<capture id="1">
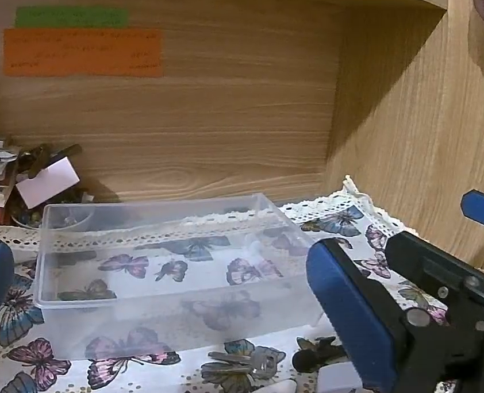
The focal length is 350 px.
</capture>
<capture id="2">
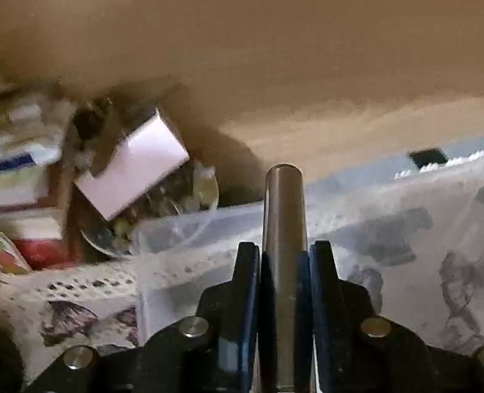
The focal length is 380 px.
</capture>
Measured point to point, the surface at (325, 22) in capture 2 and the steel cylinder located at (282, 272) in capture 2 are 235 mm apart.
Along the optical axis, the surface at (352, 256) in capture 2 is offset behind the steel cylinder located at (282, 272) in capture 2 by 165 mm.
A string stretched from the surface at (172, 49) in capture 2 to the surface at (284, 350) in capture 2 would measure 233 mm.
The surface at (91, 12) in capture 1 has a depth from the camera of 362 mm.
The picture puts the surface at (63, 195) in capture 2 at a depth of 216 mm.
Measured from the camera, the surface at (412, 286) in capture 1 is 397 mm away.
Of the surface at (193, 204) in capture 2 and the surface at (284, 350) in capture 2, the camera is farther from the surface at (193, 204) in capture 2.
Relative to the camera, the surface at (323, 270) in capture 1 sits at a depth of 108 mm.
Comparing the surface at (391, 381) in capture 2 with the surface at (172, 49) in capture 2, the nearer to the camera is the surface at (391, 381) in capture 2.
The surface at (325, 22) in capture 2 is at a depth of 274 mm.
